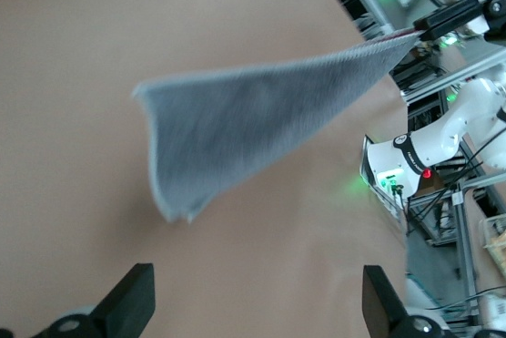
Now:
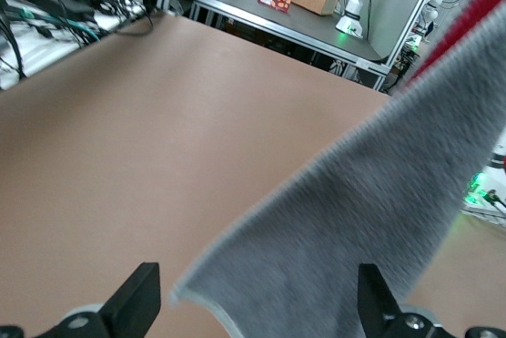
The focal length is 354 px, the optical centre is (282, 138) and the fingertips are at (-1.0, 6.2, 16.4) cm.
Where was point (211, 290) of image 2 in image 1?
[156, 105]
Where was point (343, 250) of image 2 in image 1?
[231, 126]
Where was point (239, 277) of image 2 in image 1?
[173, 108]
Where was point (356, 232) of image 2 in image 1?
[243, 119]
